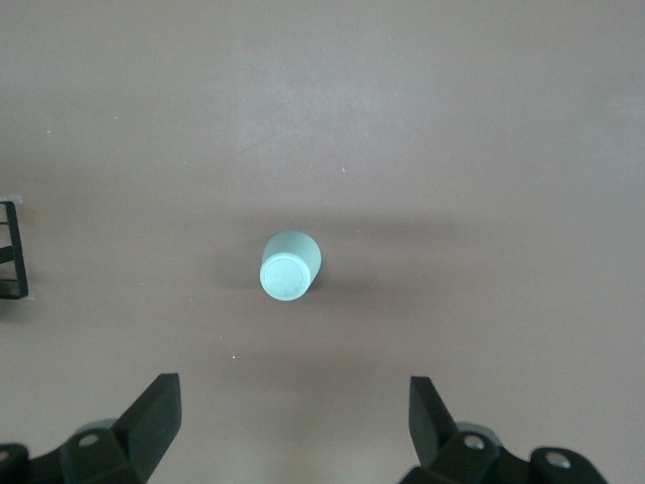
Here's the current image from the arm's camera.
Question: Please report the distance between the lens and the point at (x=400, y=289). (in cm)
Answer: 52.0 centimeters

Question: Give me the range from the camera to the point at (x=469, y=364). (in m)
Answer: 0.543 meters

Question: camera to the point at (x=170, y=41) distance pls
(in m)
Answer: 0.457 meters

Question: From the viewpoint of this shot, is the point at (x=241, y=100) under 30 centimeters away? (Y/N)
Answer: N

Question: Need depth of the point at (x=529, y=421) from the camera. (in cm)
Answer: 56.1 centimeters

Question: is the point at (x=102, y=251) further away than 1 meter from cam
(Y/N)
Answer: N

